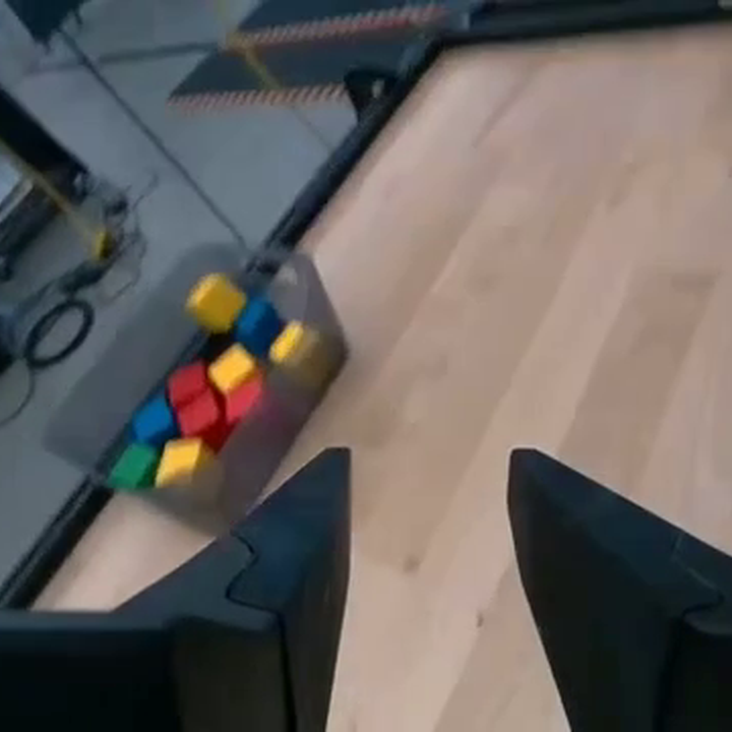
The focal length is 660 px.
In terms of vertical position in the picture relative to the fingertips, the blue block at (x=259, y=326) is further up.
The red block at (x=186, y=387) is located 41.0 cm from the end effector's fingertips.
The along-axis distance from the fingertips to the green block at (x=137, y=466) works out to 31.1 cm.
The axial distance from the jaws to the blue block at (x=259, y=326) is 40.4 cm.
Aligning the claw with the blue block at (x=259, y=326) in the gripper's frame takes 9.5 cm left and 8.7 cm down.
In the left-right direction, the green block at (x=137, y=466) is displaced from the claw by 17.0 cm left.
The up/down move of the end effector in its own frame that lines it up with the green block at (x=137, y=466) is 16.2 cm down.
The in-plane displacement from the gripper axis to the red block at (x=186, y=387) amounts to 14.6 cm left and 12.3 cm down.
